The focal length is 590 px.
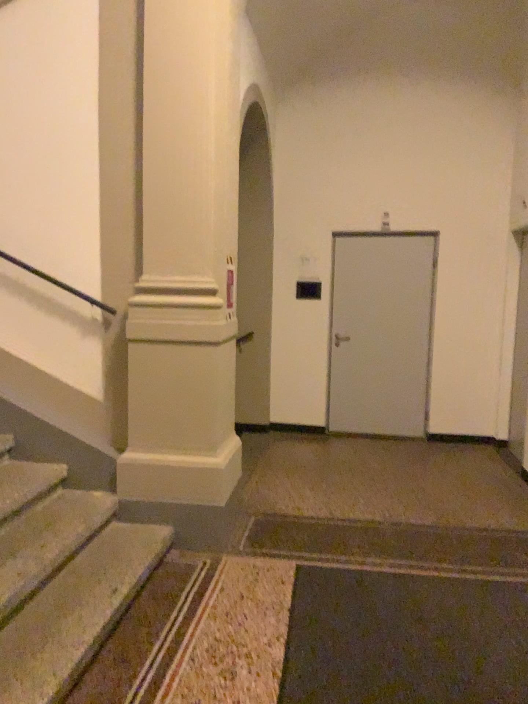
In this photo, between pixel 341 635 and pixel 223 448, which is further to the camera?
pixel 223 448

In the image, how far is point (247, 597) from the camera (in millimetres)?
2779

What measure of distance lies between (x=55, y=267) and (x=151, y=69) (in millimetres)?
1238

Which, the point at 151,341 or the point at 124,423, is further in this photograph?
the point at 124,423

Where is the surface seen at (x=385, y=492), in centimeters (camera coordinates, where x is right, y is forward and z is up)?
(87, 416, -105)

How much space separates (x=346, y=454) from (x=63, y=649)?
3081mm

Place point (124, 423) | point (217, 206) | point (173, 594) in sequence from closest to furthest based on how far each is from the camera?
point (173, 594), point (217, 206), point (124, 423)

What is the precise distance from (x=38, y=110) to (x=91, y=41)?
489 millimetres

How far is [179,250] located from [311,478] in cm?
206

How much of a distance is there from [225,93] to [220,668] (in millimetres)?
2885

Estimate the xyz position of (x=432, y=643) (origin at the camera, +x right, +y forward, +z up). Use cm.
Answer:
(70, 243, -124)

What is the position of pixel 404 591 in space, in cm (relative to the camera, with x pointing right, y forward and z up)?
(69, 288, -121)

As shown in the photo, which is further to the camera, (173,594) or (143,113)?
(143,113)

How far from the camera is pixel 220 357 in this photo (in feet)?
10.5

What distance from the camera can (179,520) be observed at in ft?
10.7

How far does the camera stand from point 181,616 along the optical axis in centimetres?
259

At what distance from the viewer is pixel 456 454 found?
494 cm

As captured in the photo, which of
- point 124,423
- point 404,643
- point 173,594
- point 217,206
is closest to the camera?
point 404,643

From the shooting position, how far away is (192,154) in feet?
10.4

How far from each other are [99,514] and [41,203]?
1808 mm

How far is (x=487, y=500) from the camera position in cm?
409

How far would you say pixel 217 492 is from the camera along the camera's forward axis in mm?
3266

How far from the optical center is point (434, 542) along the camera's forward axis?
11.3 ft
